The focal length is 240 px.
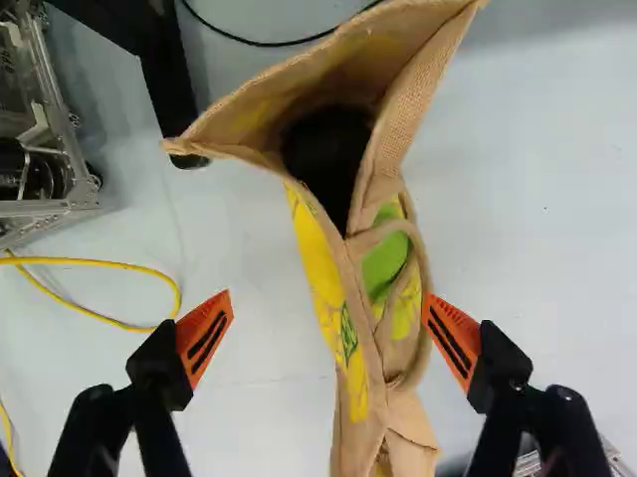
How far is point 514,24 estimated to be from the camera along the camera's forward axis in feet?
1.189

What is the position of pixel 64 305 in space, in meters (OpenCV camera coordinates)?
(-0.646, 0.142, 0.567)

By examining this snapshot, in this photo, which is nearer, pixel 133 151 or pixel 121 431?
pixel 121 431

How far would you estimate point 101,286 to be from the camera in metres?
0.544

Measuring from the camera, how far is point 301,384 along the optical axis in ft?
1.748

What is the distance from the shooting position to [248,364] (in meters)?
0.539

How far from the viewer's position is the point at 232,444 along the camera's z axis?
23.21 inches

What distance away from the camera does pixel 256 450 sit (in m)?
0.584

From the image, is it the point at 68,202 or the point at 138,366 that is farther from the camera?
the point at 68,202

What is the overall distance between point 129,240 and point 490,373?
64.9 centimetres

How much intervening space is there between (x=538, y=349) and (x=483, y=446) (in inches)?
21.16

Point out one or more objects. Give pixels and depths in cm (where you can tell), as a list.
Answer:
- table leg (175, 93): 40.4 cm
- bag (316, 256)

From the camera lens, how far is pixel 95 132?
473 millimetres

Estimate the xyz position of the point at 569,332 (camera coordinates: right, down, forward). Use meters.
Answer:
(0.468, 0.163, 0.442)

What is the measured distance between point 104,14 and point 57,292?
621 millimetres

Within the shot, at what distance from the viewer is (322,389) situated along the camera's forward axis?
0.528 metres

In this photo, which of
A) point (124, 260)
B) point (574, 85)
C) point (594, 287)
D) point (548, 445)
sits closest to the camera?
point (548, 445)

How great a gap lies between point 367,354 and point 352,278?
0.237 feet
